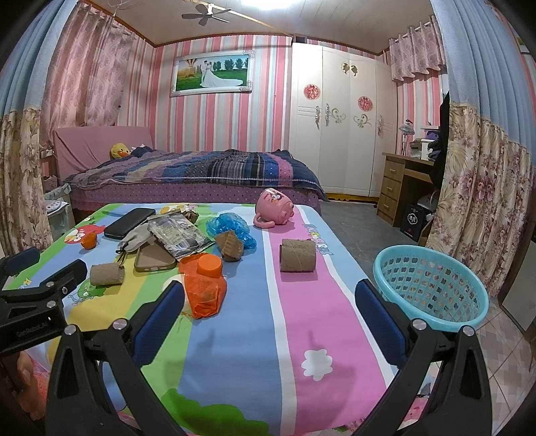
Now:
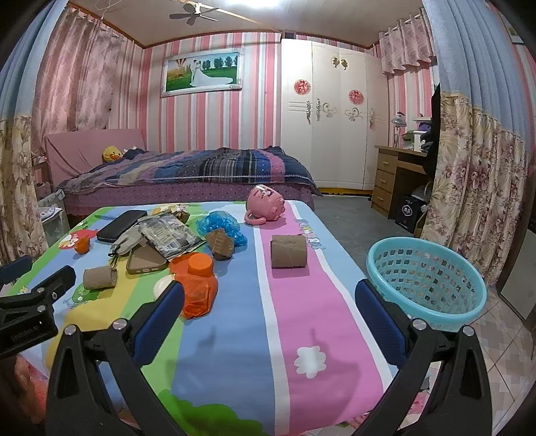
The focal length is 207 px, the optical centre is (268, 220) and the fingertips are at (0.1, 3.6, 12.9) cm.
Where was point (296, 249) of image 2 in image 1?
[305, 254]
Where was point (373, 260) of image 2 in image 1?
[380, 267]
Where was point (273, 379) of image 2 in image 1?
[280, 381]
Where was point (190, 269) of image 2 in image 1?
[199, 269]
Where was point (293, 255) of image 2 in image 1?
[302, 259]
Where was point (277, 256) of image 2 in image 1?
[286, 260]
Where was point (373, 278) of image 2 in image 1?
[379, 283]
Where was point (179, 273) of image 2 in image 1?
[188, 273]
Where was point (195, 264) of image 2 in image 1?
[204, 265]
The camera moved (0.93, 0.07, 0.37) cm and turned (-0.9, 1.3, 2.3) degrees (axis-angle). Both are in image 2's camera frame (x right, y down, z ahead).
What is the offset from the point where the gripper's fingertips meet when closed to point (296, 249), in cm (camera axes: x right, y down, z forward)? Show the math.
Same point in image 1: (305, 254)
Lens distortion: small
With the camera's turn undone = (305, 254) rotated by (0.9, -1.3, -2.3) degrees = (301, 249)
Parallax in x = 301 − 296 = 5 px, too small to triangulate
Estimated depth ≈ 31.4 cm
Right of the camera = (x − centre x) × depth ÷ focal length = (296 − 268) × 31.4 ÷ 207 = 4.2 cm
Down from the camera = (y − centre y) × depth ÷ focal length = (249 − 220) × 31.4 ÷ 207 = 4.4 cm
Offset = (right, down, depth) − fingertips = (4.2, 4.4, 31.4) − (0.1, 3.6, 12.9) = (4.1, 0.8, 18.5) cm
Would closing now pinch that exact spot? no
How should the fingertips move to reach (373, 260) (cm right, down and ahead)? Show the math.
Same point in image 1: (380, 267)
Lens distortion: too large to triangulate
Estimated depth ≈ 30.4 cm
Right of the camera ≈ 17.2 cm
Down from the camera ≈ 6.6 cm
Offset = (right, down, depth) − fingertips = (17.2, 6.6, 30.4) − (0.1, 3.6, 12.9) = (17.1, 3.0, 17.5) cm
Would closing now pinch that exact spot? no
